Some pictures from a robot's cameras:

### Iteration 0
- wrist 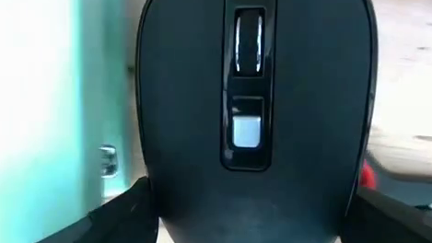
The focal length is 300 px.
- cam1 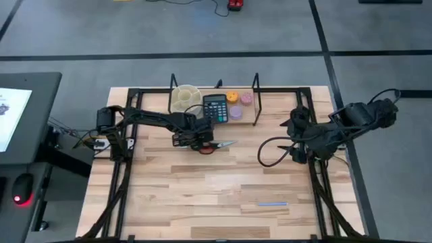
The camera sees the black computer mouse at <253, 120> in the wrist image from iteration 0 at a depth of 7.8 cm.

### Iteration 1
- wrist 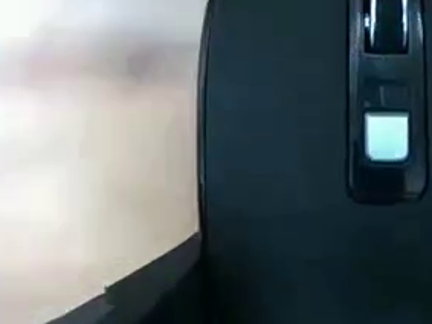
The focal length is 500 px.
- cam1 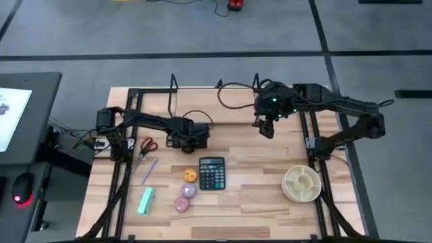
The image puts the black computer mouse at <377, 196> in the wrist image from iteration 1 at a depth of 7.9 cm.
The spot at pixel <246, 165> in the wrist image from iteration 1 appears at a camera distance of 8.5 cm.
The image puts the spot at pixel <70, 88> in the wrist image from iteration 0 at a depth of 8.7 cm.
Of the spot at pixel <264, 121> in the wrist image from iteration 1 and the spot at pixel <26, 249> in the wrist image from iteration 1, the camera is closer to the spot at pixel <264, 121> in the wrist image from iteration 1.
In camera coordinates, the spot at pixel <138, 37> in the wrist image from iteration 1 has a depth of 11.3 cm.
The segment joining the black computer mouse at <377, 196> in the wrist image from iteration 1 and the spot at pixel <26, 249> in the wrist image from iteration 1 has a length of 9.3 cm.
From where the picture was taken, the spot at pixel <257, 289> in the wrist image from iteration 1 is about 8.6 cm away.
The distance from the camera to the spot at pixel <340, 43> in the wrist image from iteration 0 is 7.3 cm.
